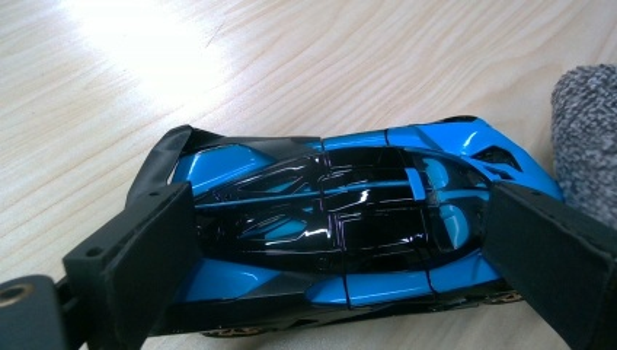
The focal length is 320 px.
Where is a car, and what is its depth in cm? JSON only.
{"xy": [339, 219], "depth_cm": 9.3}
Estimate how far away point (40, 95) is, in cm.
17.2
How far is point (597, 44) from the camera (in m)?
0.190
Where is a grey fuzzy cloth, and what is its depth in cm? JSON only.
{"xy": [592, 94], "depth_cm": 10.7}
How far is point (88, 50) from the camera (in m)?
0.192
